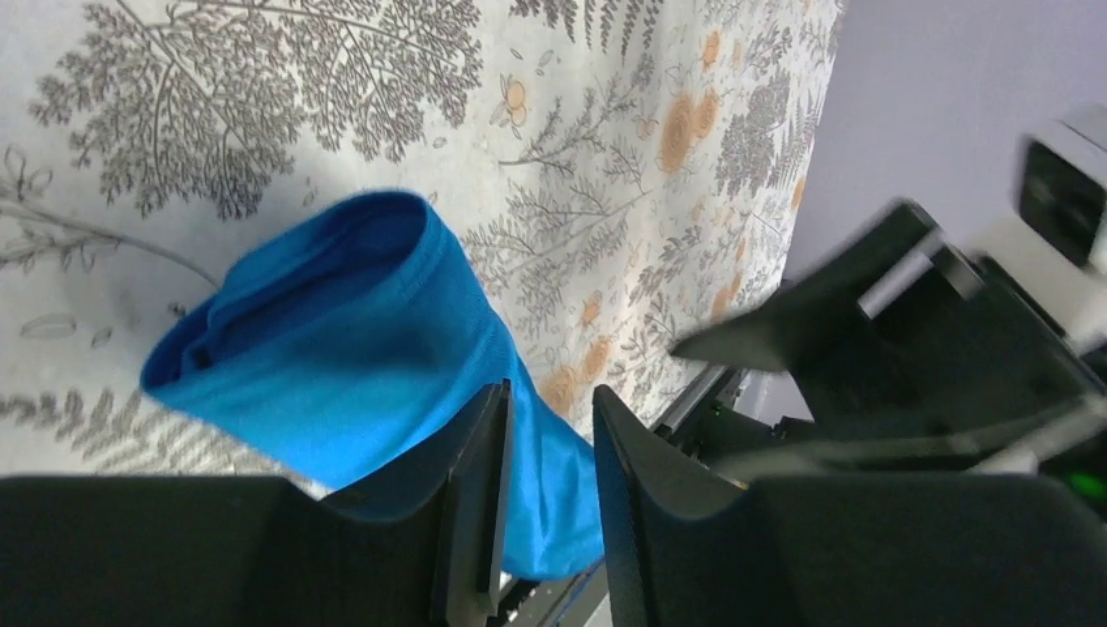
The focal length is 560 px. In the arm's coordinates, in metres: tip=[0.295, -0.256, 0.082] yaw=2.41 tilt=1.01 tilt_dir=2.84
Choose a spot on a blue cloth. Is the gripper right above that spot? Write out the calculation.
Blue cloth: pixel (343, 345)
Where the gripper would land: (466, 355)
Gap right in the picture ≈ -0.032 m
Gap up in the picture ≈ 0.017 m
Picture right, in the arm's axes = (cos(yaw), sin(yaw)) = (cos(2.41), sin(2.41)) = (-0.744, 0.668)
Picture up, in the arm's axes = (-sin(yaw), cos(yaw)) = (-0.668, -0.744)
Move = gap right × picture right + gap up × picture up = -0.032 × (-0.744, 0.668) + 0.017 × (-0.668, -0.744) = (0.012, -0.034) m
Target = tip + move = (0.295, -0.256) + (0.012, -0.034) = (0.307, -0.290) m
Distance to move = √(0.012² + (-0.034)²) = 0.036 m
Lined up (within 0.02 m)? 0.036 ≥ 0.02, so no
